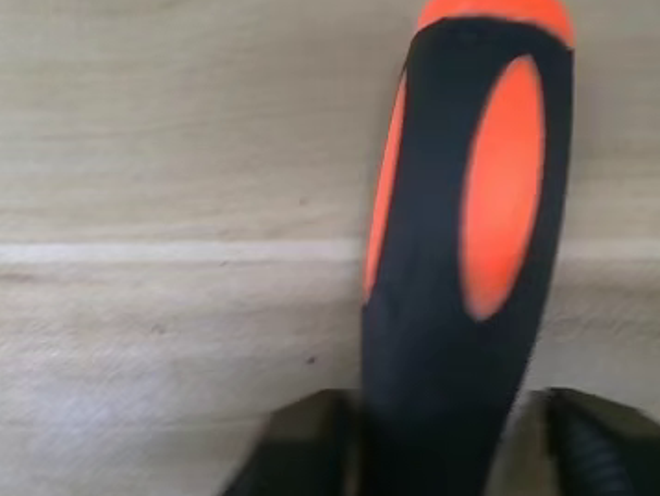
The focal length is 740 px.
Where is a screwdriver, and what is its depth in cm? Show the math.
Location: (468, 204)
Edges: (362, 367), (516, 389)
Apparent size = sqrt((516 - 362)**2 + (389 - 367)**2) = 156 px
Real size ~ 2.1 cm
Depth = focal length * real size / apparent size = 740 * 2.1 / 156 = 10.0 cm
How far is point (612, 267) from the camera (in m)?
0.11
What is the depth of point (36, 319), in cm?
10.8
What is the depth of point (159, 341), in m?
0.11
